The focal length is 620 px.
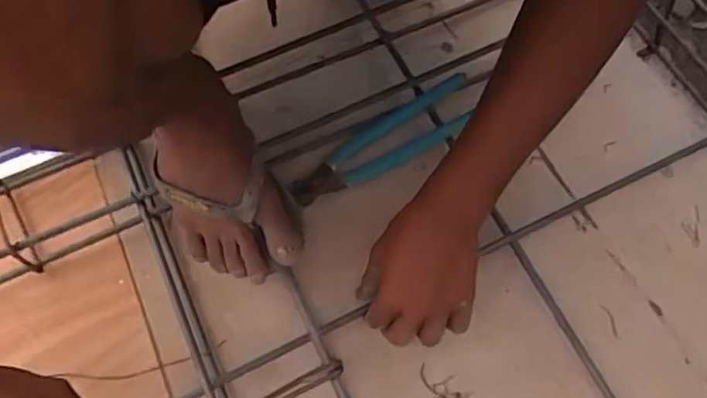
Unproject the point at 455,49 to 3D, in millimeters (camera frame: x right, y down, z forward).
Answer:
(121, -179, 735)

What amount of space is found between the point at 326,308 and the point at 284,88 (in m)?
0.26

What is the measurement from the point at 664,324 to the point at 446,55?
1.207 feet

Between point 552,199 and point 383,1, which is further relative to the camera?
point 383,1

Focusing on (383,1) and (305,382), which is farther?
(383,1)

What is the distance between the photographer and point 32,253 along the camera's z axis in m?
0.62

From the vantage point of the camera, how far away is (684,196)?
63.6cm

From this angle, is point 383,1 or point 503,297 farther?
point 383,1

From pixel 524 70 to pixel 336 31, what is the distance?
0.32 m

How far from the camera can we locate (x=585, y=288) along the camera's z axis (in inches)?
23.57

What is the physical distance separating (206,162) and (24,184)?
0.816 ft

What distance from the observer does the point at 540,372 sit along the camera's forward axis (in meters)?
0.56

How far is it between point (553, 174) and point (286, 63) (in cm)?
32.3

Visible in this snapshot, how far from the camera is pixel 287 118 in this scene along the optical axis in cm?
70.3

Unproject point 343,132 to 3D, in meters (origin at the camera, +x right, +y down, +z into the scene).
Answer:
(-0.010, -0.071, 0.659)

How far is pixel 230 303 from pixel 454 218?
0.25 meters

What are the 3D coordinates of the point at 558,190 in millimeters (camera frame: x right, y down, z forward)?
(214, -9, 643)

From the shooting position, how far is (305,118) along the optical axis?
2.313 feet

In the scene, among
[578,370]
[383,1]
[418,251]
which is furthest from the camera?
[383,1]

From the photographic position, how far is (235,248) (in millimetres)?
549

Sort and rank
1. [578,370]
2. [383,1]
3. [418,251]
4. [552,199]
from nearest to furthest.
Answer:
[418,251], [578,370], [552,199], [383,1]

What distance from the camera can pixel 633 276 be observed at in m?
0.60

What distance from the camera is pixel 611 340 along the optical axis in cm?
57.6
